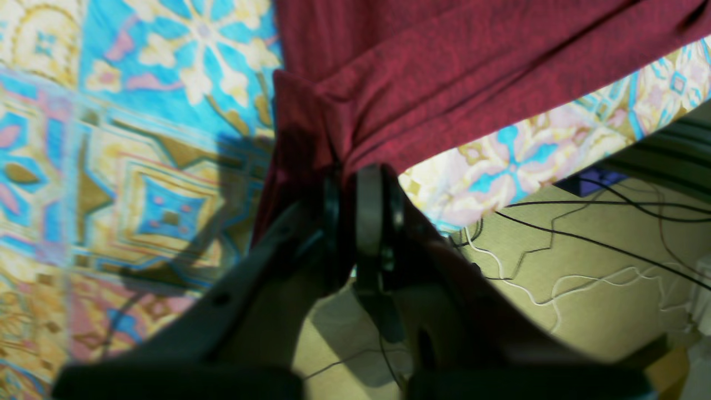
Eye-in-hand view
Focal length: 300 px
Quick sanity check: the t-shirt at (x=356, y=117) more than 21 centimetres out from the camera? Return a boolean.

False

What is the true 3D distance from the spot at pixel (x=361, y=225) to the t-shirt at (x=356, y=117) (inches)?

2.4

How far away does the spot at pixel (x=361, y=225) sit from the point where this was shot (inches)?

3.6

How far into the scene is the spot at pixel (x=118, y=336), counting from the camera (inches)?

7.0

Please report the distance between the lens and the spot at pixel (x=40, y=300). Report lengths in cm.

16.0

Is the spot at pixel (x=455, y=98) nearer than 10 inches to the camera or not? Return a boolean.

True

